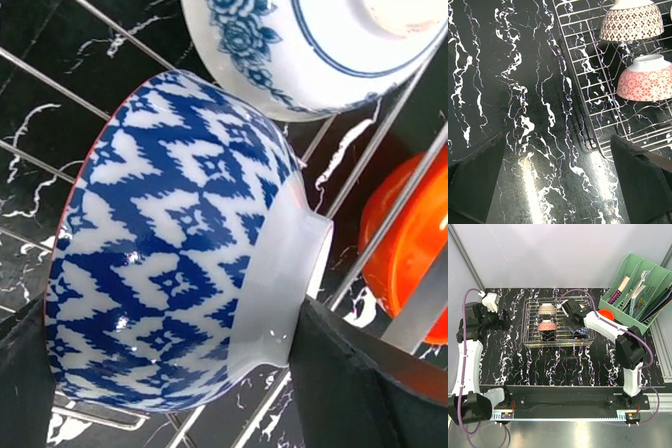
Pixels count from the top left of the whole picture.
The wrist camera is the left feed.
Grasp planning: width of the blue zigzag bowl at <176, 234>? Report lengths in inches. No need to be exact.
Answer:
3 inches.
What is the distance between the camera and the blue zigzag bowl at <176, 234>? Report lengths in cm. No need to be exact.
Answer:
11 centimeters.
